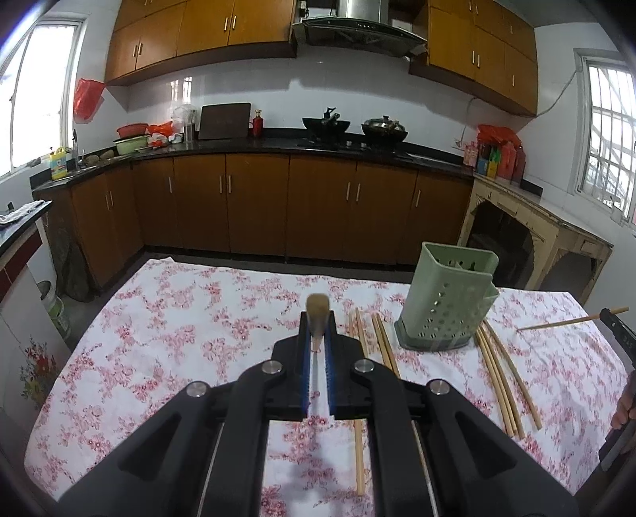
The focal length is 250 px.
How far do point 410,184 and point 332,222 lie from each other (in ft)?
1.739

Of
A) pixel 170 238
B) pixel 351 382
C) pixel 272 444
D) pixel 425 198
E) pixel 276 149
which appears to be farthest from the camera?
pixel 170 238

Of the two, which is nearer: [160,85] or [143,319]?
[143,319]

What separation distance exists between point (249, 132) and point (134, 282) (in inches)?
65.53

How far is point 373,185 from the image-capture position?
135.8 cm

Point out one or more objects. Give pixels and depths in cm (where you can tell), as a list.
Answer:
- counter (191, 318): 32.6 cm
- pale green plastic holder (449, 302): 27.0 cm
- chopstick (317, 308)

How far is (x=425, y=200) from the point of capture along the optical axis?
4.563 ft

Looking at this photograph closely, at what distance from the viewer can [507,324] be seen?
0.367 m

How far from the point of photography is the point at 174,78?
1.387 meters

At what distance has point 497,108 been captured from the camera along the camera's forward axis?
1445 millimetres

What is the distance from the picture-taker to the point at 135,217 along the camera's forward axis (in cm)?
139.3

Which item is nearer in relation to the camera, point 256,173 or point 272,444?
point 272,444

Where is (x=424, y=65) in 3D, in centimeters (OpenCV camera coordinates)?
(73.3, -132.8, 114.8)

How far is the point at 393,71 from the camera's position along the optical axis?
141.7cm

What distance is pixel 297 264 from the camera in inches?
65.05

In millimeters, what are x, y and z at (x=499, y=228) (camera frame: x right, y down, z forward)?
(1345, -227, 1434)

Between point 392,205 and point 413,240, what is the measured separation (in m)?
0.298

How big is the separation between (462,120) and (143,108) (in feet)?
9.338
